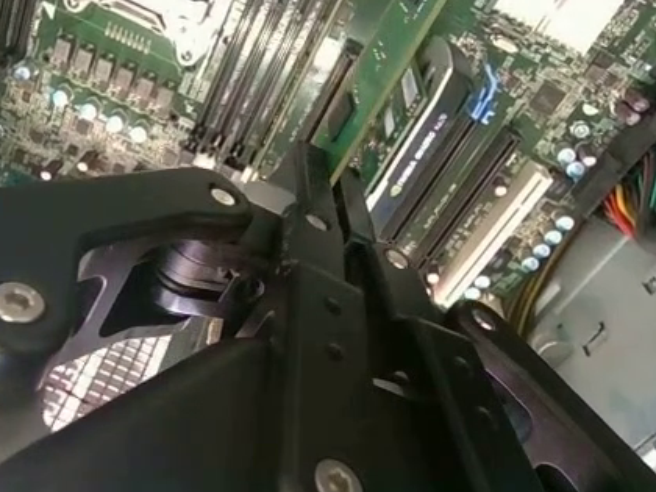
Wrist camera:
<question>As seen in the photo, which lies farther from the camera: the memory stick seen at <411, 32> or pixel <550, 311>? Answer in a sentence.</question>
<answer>For the memory stick seen at <411, 32> versus pixel <550, 311>, the deeper object is pixel <550, 311>.</answer>
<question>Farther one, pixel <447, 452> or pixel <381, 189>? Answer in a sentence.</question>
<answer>As for pixel <447, 452> and pixel <381, 189>, the farther away is pixel <381, 189>.</answer>
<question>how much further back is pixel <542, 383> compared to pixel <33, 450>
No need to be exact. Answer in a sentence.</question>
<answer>Measured from the camera, pixel <542, 383> sits behind pixel <33, 450> by 0.05 m.</answer>
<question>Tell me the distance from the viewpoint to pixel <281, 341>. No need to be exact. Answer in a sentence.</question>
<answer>Pixel <281, 341> is at a depth of 0.09 m.</answer>
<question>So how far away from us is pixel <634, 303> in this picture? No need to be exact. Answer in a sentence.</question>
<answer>In this image, the depth of pixel <634, 303> is roughly 0.27 m.</answer>
